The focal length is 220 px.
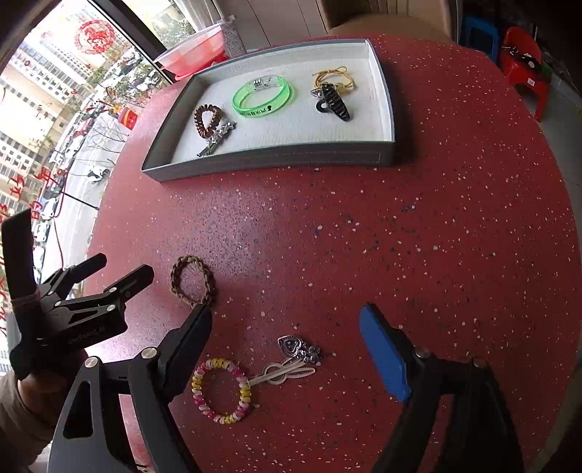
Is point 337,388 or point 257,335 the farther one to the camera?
point 257,335

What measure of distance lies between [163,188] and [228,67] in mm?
224

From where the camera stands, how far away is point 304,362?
157 mm

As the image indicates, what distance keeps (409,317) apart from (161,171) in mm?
295

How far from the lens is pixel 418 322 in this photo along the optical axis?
0.460 ft

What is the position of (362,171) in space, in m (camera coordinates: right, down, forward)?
(0.069, -0.069, 0.183)

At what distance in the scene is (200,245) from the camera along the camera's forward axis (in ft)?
0.706

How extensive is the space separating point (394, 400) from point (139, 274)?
0.762 feet

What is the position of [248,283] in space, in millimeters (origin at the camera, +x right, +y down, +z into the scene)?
(-32, 30, 190)

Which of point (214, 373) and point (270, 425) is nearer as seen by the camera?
point (270, 425)

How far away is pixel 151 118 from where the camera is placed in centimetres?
34.5

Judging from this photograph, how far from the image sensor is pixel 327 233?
17.9 cm

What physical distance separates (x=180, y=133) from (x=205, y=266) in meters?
0.218

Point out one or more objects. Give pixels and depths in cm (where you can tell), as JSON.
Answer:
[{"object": "silver rhinestone hair clip", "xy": [216, 140], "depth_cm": 23.6}, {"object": "charm", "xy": [333, 78], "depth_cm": 21.8}, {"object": "tan braided cord bracelet", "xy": [192, 280]}, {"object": "translucent green plastic wristband", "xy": [262, 98], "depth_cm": 24.2}, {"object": "pink-and-yellow spiral coil bracelet", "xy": [222, 391]}, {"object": "brown spiral coil hair tie", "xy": [205, 120]}]

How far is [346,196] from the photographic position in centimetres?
18.1

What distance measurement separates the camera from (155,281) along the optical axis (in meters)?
0.226

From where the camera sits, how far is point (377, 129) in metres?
0.185
